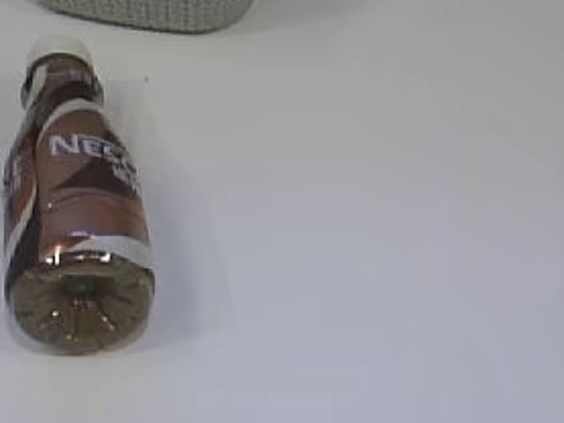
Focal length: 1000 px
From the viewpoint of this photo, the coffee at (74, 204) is 0.38 meters away.
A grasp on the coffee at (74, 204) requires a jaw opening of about 0.05 meters.
